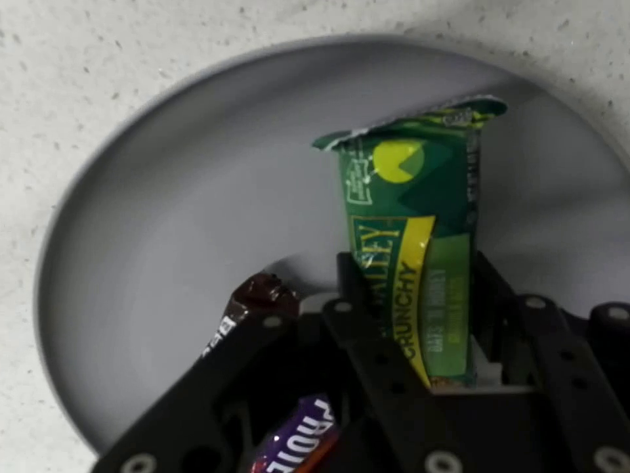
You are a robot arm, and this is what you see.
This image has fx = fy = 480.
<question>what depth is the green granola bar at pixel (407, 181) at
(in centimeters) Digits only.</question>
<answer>14.0</answer>
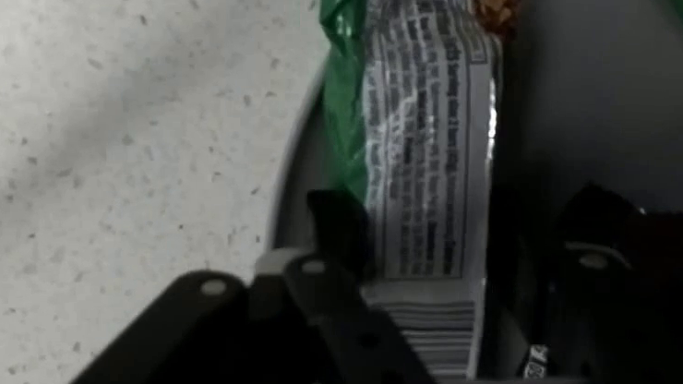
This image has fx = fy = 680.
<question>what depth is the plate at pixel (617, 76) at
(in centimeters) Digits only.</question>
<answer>18.1</answer>
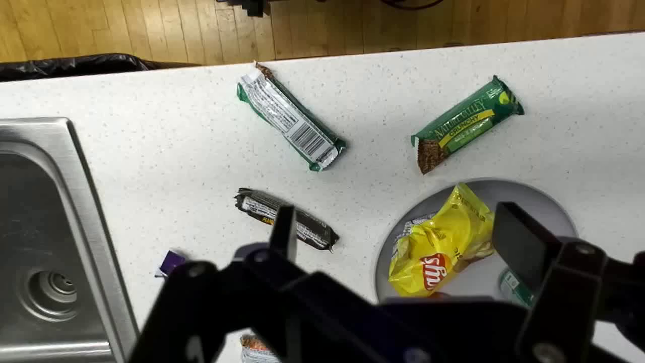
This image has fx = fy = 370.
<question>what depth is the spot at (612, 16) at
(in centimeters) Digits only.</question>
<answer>129.0</answer>
